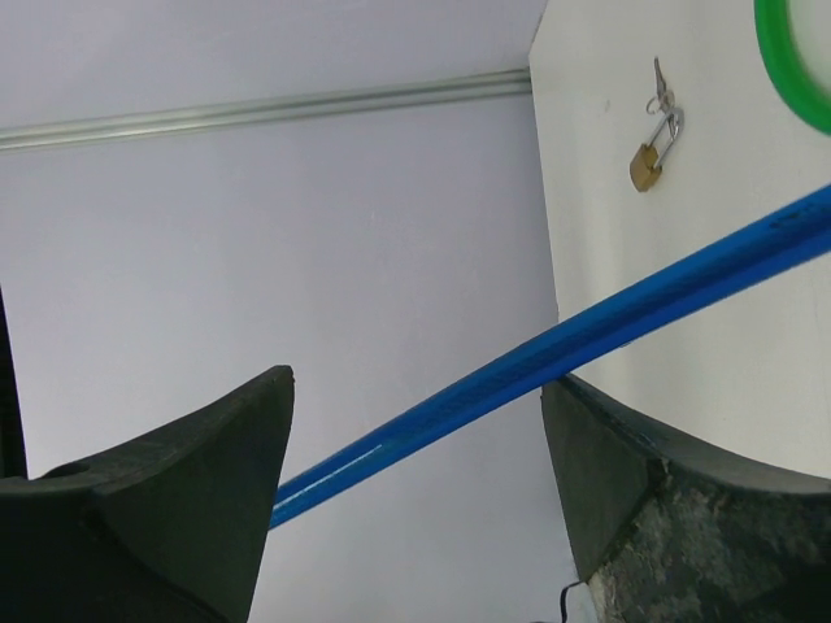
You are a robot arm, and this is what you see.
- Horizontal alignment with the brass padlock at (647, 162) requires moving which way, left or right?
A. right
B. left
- A
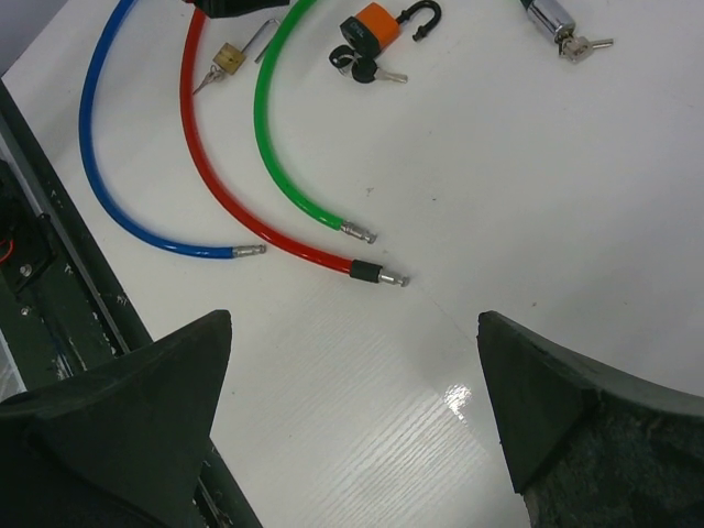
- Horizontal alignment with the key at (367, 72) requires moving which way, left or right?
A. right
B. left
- A
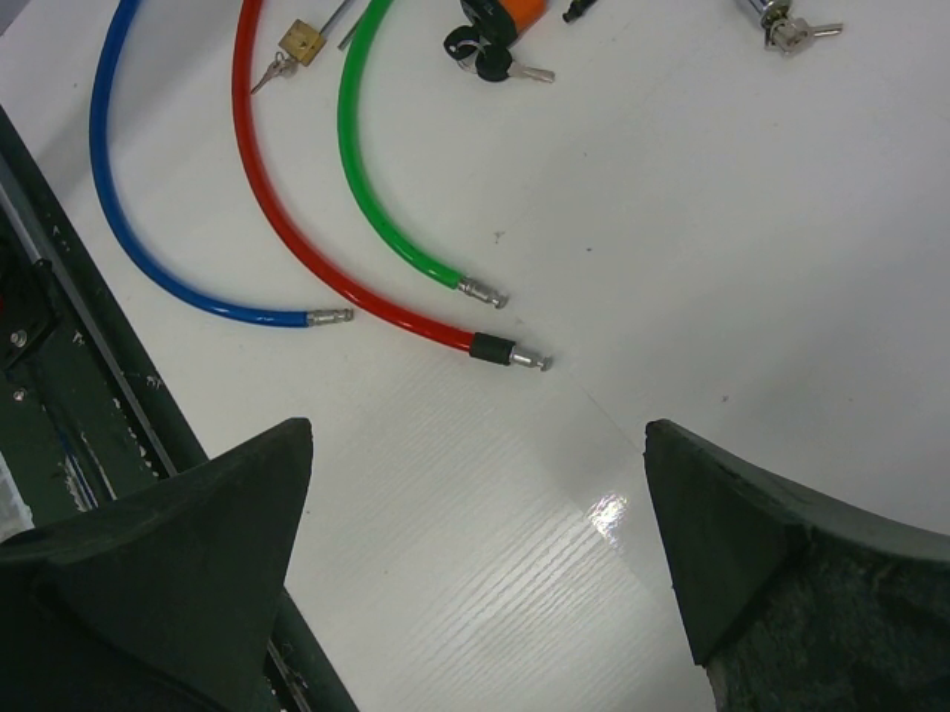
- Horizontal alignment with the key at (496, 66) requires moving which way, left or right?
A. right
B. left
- A
